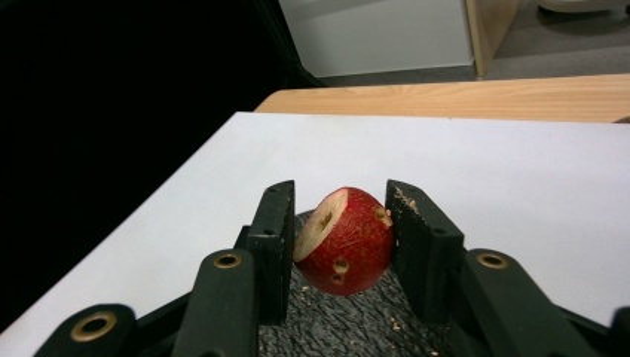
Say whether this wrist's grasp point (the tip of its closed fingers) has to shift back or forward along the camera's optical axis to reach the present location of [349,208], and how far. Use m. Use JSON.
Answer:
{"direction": "back", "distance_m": 0.021}

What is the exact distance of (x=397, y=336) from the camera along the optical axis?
0.657 feet

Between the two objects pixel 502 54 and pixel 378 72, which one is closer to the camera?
pixel 502 54

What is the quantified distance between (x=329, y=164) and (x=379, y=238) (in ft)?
0.940

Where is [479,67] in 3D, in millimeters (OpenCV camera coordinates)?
(671, -450, 1308)

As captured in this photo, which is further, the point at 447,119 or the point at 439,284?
the point at 447,119

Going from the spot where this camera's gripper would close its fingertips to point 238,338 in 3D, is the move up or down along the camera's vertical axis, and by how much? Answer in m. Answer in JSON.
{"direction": "down", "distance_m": 0.017}

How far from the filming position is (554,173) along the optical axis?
241 millimetres

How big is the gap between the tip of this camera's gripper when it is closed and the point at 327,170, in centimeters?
25.4

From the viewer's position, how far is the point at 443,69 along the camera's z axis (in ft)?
4.606

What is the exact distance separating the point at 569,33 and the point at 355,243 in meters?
1.618

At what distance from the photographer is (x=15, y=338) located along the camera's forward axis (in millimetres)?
419

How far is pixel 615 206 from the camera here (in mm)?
207

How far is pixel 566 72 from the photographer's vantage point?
110.7cm

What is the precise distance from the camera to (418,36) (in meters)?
1.362

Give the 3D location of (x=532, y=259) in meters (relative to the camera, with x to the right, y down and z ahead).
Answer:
(0.142, 0.053, 0.208)

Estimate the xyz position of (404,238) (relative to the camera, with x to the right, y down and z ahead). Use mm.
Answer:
(24, 16, 86)

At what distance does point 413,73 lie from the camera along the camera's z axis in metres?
1.470

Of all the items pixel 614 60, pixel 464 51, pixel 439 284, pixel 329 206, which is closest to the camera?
pixel 439 284

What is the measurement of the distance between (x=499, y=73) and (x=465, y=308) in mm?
1462

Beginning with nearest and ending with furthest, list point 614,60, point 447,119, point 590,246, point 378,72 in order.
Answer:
point 590,246 < point 447,119 < point 614,60 < point 378,72

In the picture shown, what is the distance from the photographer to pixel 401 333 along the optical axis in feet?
0.655

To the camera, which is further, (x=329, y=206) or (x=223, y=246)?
(x=223, y=246)

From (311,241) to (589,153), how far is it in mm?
254

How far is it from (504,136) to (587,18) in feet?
4.732

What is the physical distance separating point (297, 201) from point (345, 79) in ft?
4.604

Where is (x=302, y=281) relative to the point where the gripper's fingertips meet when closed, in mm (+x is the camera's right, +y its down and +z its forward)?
(-19, 78, 150)
